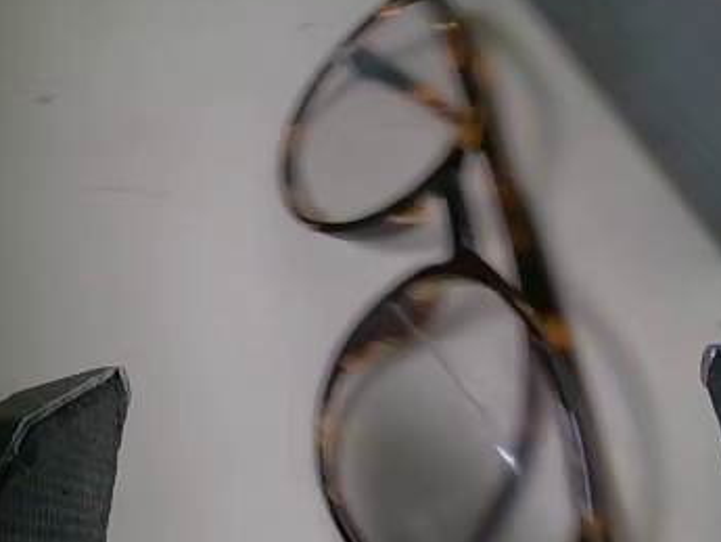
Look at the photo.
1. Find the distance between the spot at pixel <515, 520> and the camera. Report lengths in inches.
The camera is 6 inches from the spot at pixel <515, 520>.
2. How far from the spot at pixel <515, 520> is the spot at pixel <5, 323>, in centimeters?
They're about 12 centimeters apart.
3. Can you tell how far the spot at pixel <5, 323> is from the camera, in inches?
The depth is 7 inches.
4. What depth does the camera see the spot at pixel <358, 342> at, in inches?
About 6 inches from the camera.
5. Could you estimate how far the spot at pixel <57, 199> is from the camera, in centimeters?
20 centimeters.
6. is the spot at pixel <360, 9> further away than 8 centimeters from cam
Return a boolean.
true
